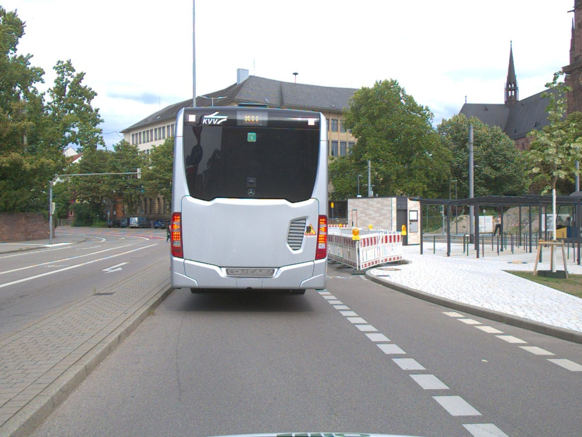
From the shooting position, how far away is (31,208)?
58.1m

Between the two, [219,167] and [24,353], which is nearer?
[24,353]

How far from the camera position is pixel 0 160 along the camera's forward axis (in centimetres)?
4654

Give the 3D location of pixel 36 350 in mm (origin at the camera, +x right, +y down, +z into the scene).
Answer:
(-2752, 1354, 6368)

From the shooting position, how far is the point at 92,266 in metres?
21.6

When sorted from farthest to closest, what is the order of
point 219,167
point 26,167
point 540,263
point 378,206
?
point 26,167, point 378,206, point 540,263, point 219,167

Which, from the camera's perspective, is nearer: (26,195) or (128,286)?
(128,286)

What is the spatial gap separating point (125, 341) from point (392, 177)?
2936 inches

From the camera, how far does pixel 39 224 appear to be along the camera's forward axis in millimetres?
53798

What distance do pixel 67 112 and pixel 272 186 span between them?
4987 centimetres

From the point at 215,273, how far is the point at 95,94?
51.4m

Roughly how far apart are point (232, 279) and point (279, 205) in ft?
4.33

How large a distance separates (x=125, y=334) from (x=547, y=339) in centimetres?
545

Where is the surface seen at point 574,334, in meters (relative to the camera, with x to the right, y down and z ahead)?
(3.81, 1.48, 7.89)

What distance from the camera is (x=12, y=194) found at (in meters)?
46.6

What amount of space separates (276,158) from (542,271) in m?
12.2

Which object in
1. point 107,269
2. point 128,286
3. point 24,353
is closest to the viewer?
point 24,353

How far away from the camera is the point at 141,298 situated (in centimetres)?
1044

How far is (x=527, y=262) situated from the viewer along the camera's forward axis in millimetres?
22443

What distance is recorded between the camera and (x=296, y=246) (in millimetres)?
9206

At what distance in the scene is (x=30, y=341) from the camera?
6.74m

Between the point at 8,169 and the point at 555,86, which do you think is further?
the point at 8,169

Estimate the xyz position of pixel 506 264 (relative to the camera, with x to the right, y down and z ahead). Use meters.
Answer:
(8.05, 1.62, 21.88)
